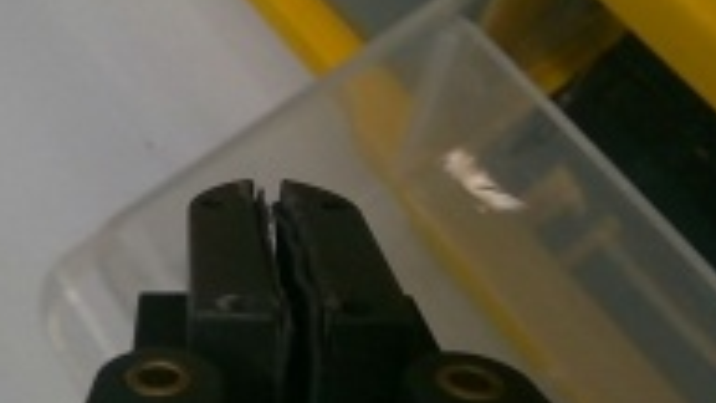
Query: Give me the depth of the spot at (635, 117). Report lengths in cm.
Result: I'd estimate 22.4 centimetres.
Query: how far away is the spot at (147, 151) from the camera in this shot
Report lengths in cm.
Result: Depth: 22.4 centimetres.
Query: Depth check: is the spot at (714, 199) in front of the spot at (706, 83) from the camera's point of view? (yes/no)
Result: no
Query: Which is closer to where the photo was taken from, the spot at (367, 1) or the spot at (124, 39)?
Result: The closer one is the spot at (367, 1).
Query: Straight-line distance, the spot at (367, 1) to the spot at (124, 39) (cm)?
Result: Best guess: 7.9 centimetres.
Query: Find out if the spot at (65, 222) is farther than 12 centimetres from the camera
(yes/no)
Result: yes
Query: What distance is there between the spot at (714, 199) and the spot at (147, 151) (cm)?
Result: Close to 14.5 centimetres.
